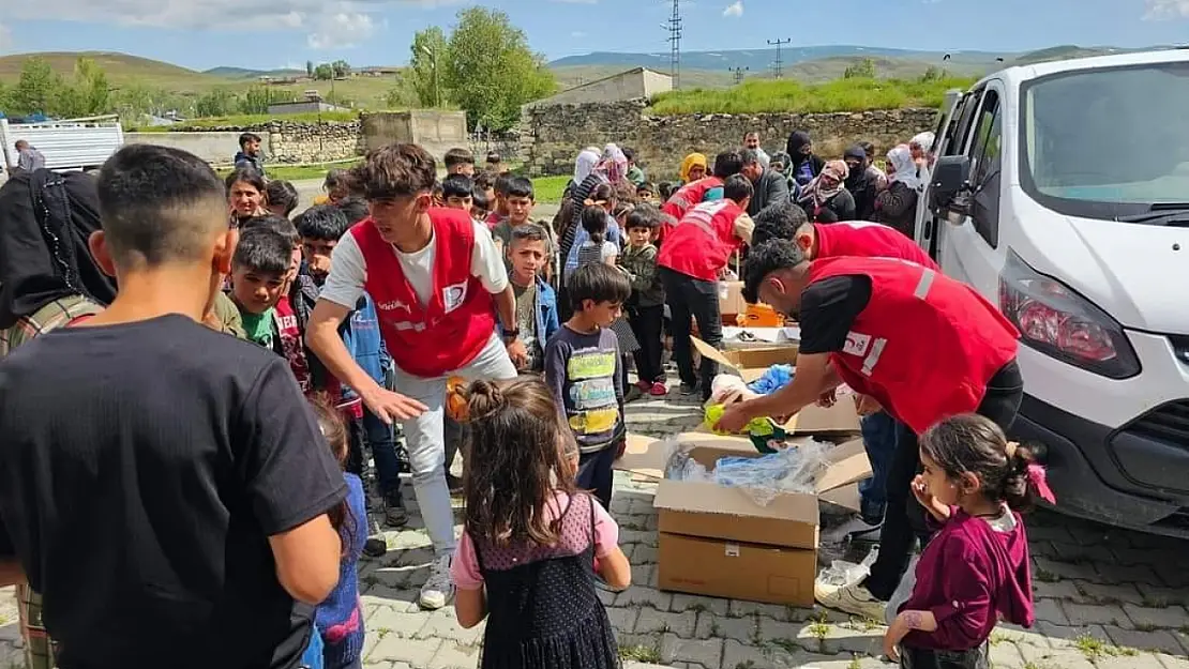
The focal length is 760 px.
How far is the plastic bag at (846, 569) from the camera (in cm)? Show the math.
Opposite edges: (814, 580), (876, 557)
Actual size ~ 29.6 cm
Apparent size = sqrt((876 - 814)**2 + (580 - 557)**2) = 66 px
Depth = focal length * actual size / apparent size = 760 * 29.6 / 66 = 340.8 cm
